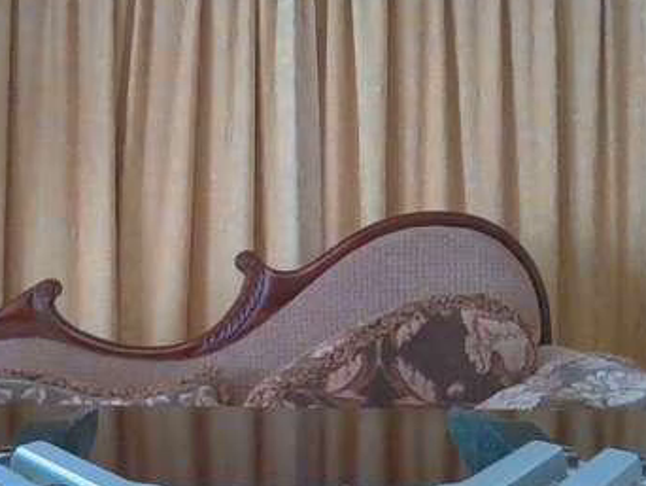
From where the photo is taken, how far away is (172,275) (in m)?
2.546

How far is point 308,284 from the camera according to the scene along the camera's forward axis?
80.82 inches

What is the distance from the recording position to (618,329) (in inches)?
105.21

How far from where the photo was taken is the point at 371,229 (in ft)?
6.771

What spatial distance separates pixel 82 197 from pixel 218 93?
602 millimetres

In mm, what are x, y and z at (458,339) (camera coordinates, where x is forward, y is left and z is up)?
(1777, -312, -226)

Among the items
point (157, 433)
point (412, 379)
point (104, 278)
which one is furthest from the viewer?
point (104, 278)

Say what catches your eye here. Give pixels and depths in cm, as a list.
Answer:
- sofa (397, 331): 179.0 cm

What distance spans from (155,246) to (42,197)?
1.447 ft

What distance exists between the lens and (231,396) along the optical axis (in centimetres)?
185.3

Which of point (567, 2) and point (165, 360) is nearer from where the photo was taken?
point (165, 360)

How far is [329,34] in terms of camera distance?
2.613 metres

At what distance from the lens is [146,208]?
257.2cm

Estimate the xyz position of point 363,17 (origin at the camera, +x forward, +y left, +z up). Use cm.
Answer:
(260.7, -13.6, 78.1)

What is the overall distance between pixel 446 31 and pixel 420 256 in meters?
1.017

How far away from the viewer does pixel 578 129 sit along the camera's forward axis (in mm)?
2665

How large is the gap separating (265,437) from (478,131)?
210.3cm

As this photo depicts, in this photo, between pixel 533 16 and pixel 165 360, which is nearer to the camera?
pixel 165 360
